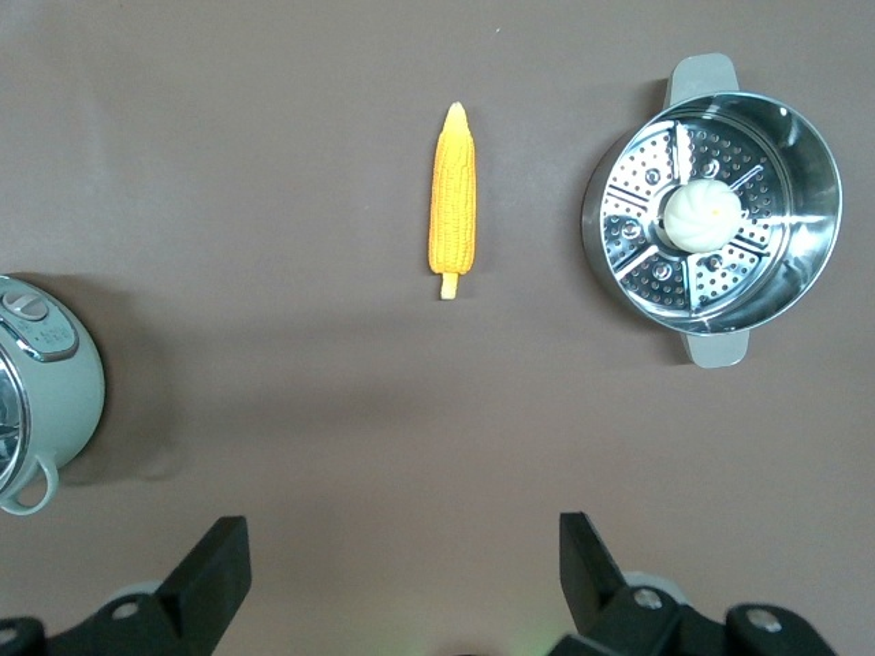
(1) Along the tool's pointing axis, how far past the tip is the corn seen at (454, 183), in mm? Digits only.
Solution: 411
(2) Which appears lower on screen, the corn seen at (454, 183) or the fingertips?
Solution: the fingertips
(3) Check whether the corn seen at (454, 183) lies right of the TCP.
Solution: yes
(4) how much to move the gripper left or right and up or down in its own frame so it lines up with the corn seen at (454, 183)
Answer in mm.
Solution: right 29 and up 166
